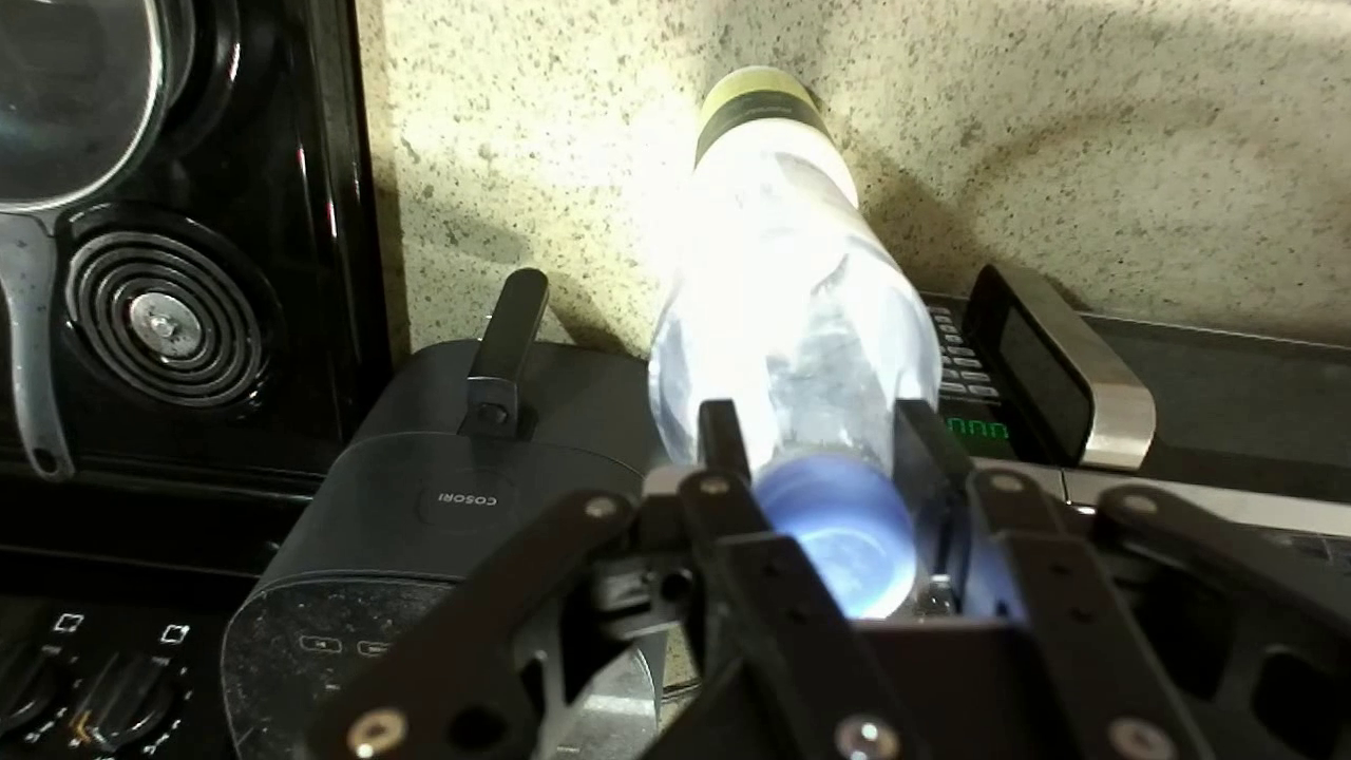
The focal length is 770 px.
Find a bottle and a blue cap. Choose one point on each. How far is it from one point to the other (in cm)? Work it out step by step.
Bottle: at (795, 328), depth ≈ 17.9 cm
Blue cap: at (828, 499), depth ≈ 15.0 cm
Difference across the image ≈ 3.5 cm
Depth difference = 17.9 - 15.0 = 2.9 cm
Straight-line distance = √(difference across the image² + depth difference²) = √(3.5² + 2.9²) = 4.5 cm
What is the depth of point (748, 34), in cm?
53.3
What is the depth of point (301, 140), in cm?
52.9
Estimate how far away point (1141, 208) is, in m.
0.58
